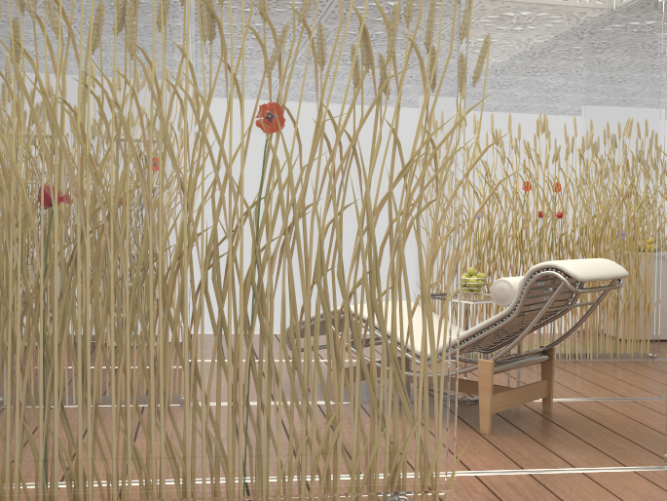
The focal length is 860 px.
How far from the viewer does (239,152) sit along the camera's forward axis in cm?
191

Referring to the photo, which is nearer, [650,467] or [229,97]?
[229,97]

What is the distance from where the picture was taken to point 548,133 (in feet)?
19.5

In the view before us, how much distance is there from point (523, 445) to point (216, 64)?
8.33ft

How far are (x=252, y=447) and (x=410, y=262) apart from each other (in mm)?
543

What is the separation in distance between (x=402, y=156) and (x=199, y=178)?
0.46 metres

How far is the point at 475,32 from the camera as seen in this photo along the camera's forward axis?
5.83m

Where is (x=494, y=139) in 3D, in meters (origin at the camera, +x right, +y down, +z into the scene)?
(1.11, -0.76, 5.89)

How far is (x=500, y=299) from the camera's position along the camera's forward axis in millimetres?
3967

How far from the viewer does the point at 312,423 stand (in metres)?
1.96

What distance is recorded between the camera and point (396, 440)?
6.55 feet

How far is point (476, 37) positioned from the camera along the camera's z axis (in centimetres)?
583

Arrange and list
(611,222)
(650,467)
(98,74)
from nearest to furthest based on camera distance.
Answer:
(98,74) < (650,467) < (611,222)

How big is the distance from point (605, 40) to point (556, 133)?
752 mm

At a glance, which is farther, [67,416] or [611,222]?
[611,222]

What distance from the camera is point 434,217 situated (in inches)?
78.1

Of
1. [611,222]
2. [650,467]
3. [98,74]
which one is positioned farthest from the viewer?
[611,222]

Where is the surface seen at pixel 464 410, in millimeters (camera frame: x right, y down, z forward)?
(673, 818, 4446)

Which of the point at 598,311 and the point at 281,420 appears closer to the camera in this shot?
the point at 281,420

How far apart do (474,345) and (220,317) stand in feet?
8.48

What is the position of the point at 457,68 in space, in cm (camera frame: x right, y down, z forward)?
(29, -42, 197)

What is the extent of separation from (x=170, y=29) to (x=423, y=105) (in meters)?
0.59

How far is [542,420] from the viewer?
4278 millimetres
